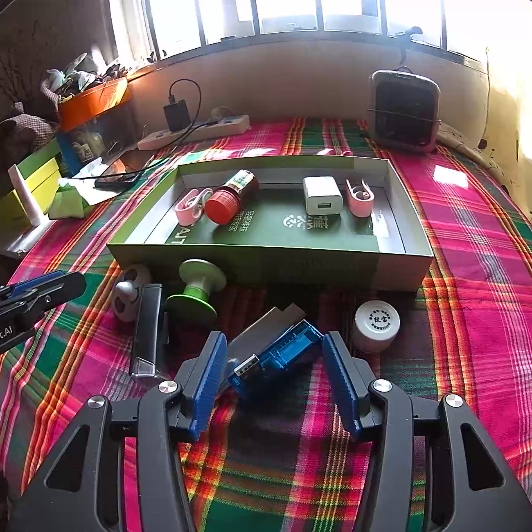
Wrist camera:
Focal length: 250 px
the green-and-white spool camera range = 14.8 cm.
the white charger measured width = 3.2 cm.
the red-capped bottle z distance from camera = 21.1 cm.
